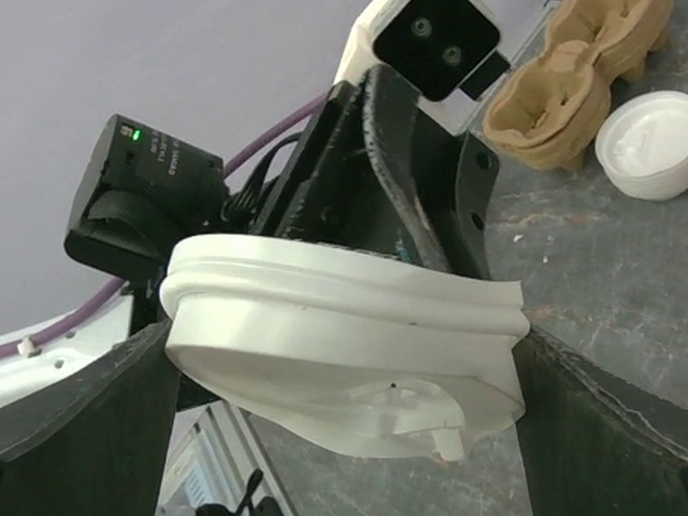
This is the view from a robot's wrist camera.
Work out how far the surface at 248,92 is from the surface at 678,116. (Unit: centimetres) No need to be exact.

around 46 cm

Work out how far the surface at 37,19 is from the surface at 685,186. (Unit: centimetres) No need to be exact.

around 63 cm

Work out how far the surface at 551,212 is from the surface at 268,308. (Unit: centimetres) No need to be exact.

around 59 cm

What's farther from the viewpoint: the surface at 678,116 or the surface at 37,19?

the surface at 37,19

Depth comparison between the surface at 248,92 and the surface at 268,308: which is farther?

the surface at 248,92

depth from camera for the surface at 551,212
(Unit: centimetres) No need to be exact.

around 67 cm

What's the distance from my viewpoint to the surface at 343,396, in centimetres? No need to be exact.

around 13 cm

